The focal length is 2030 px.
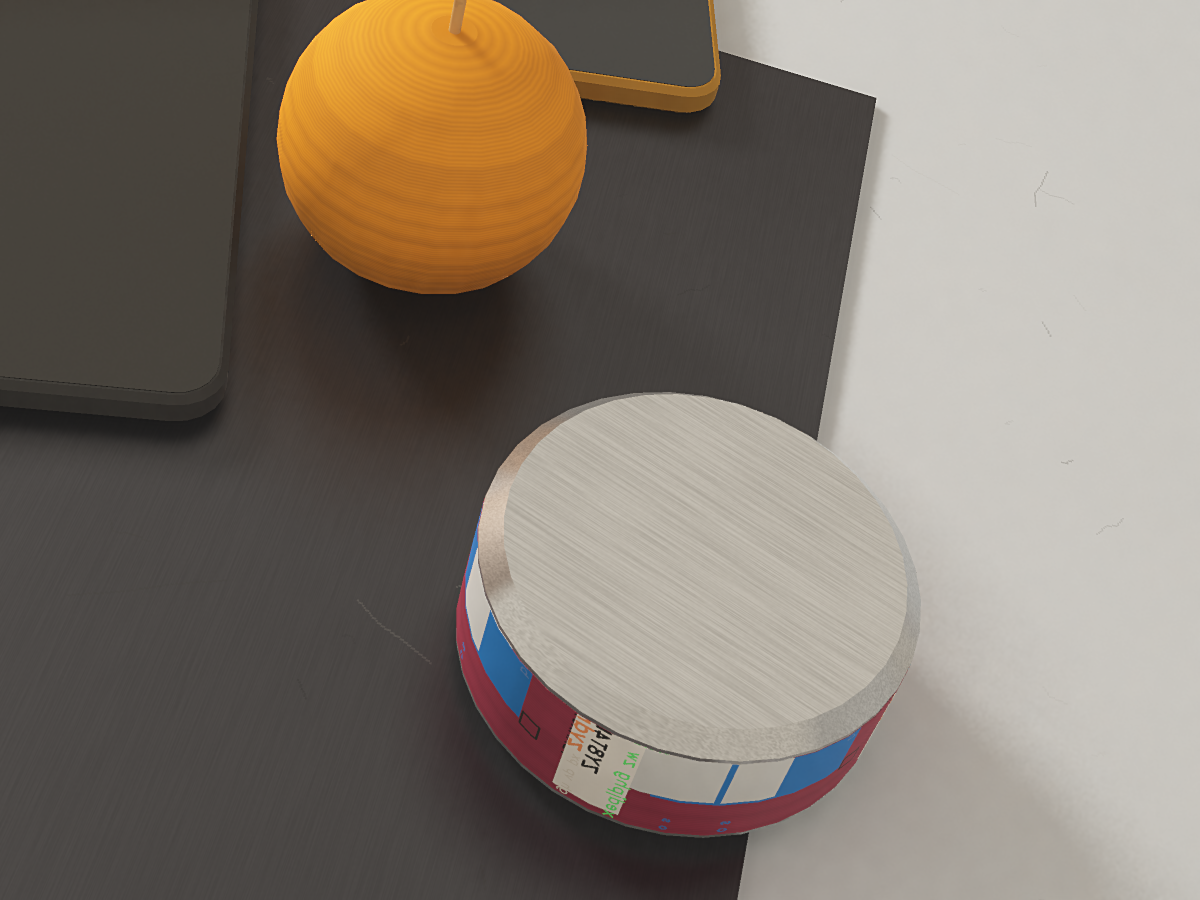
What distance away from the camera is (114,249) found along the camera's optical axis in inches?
16.94

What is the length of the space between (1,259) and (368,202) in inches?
3.10

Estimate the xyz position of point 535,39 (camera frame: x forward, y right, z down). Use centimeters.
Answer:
(42.7, -1.4, -8.6)

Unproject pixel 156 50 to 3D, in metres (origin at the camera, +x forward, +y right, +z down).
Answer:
(0.473, -0.103, -0.093)

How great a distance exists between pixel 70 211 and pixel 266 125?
6.0cm

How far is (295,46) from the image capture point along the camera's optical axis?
0.497 meters

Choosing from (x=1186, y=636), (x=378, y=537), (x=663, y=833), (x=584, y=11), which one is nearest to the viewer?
(x=663, y=833)

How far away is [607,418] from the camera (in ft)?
1.286

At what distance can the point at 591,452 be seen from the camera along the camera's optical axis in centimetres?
38.6

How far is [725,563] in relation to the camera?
0.375 m

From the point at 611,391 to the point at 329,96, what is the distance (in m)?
0.089

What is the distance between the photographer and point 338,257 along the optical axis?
0.432 m

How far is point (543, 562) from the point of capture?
36.6cm

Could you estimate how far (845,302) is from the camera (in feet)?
1.583

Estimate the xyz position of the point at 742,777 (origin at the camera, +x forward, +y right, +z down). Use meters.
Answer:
(0.357, 0.025, 0.058)

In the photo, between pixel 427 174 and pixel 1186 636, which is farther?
pixel 1186 636

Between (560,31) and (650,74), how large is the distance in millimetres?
25

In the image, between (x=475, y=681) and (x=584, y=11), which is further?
(x=584, y=11)

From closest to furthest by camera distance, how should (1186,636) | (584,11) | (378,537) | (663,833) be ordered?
(663,833)
(378,537)
(1186,636)
(584,11)

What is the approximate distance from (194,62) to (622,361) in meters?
0.124

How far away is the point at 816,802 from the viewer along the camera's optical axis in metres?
0.391

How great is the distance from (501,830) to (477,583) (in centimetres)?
4.5

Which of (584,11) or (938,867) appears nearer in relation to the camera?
(938,867)
